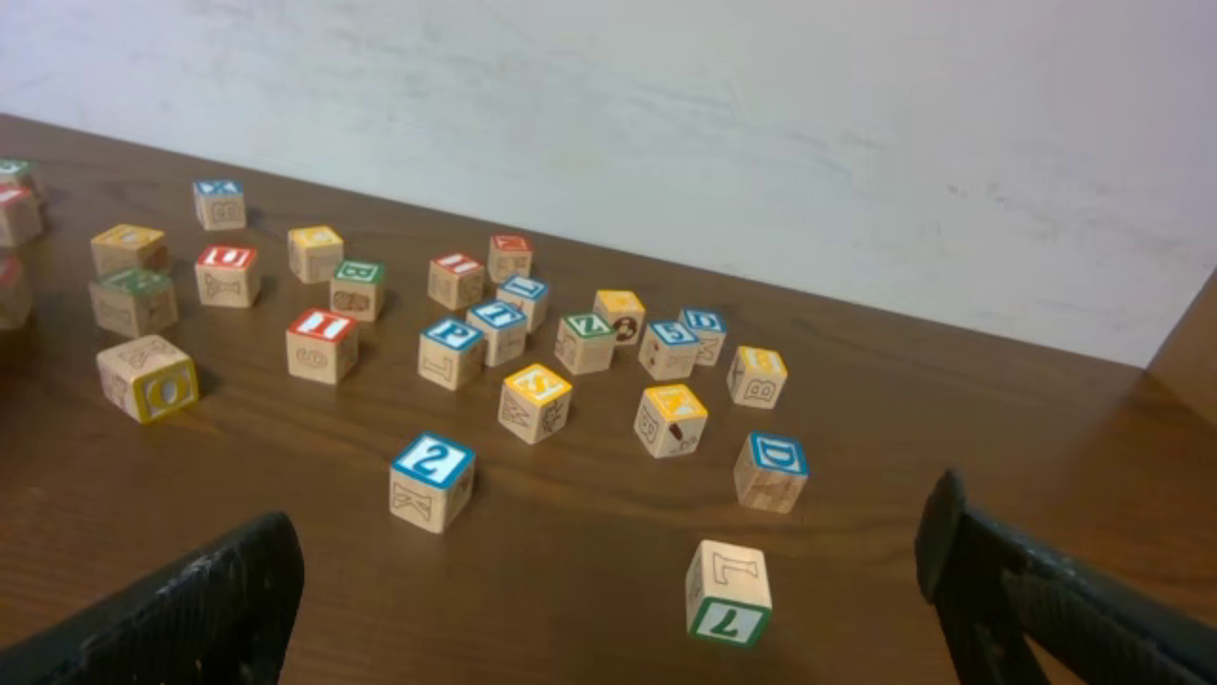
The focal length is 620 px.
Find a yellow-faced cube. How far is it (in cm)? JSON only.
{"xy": [535, 402], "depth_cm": 34.3}
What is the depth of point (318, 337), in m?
0.347
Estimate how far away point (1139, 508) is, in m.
0.431
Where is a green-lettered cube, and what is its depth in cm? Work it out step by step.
Position in the image: (729, 602)
Opposite edges: (720, 640), (737, 546)
Span in the image = √((737 − 720)² + (640 − 546)²) = 96 px
Physical span ≈ 4.1 cm
Depth = focal length × physical span / span in the image = 620 × 4.1 / 96 = 26.5 cm
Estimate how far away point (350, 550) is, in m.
0.276
